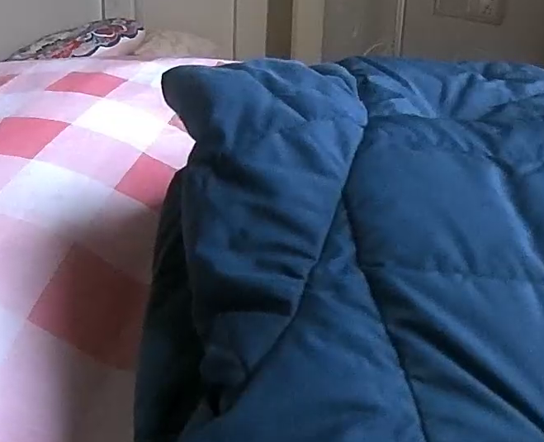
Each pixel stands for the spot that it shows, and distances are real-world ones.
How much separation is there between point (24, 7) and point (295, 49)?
69.2cm

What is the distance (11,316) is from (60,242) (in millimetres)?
52

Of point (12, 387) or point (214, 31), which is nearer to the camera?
point (12, 387)

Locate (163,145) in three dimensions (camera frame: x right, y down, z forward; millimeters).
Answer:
(-76, -53, 346)

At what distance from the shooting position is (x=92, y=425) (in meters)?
0.171

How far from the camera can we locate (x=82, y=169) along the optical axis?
0.947ft

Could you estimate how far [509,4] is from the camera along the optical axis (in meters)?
1.055

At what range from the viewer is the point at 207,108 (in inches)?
6.12

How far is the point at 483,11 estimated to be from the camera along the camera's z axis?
1073 millimetres

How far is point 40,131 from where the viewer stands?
0.315m

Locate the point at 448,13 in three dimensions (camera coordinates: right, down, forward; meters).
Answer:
(0.391, -0.506, 1.084)

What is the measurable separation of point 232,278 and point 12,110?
316 mm

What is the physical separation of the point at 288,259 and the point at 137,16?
3.774 feet

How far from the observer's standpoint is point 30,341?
0.187 metres

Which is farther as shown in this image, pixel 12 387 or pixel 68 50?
pixel 68 50

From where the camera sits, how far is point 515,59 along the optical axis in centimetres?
112.1

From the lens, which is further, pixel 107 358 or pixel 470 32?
pixel 470 32

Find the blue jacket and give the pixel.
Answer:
(502,341)
